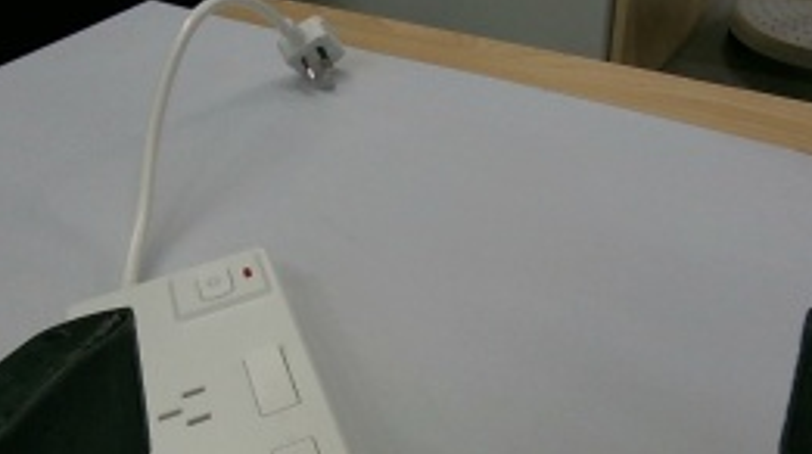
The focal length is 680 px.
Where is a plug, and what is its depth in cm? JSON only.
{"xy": [312, 48], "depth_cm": 43.2}
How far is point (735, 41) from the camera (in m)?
1.68
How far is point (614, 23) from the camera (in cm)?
137.4
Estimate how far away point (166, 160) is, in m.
0.40
